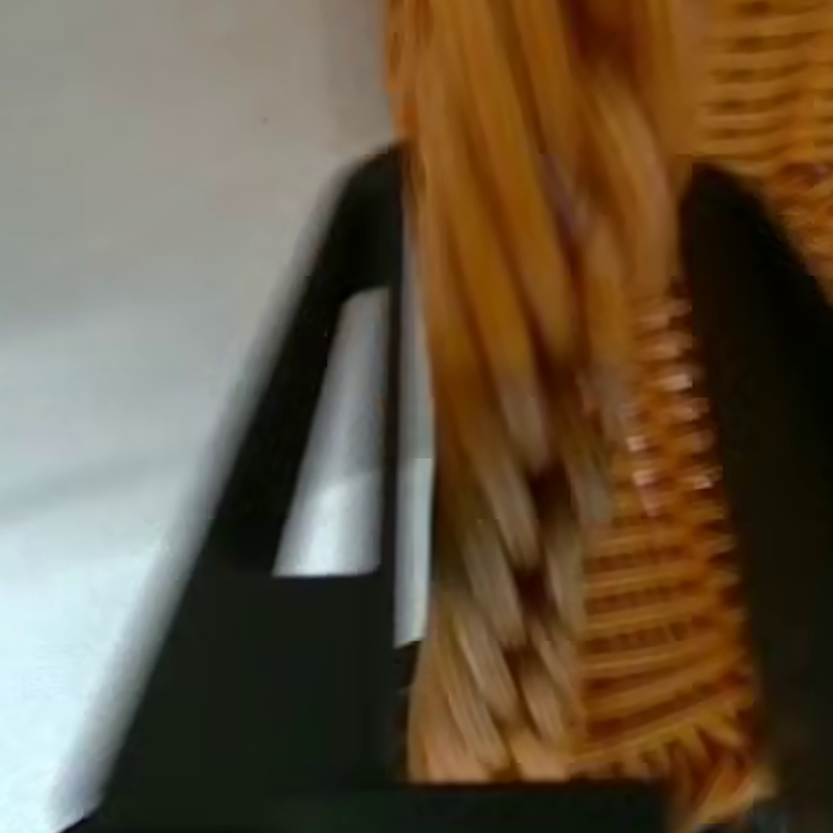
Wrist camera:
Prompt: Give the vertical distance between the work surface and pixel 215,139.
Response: 0.000 m.

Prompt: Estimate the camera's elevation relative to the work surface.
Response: 0.133 m.

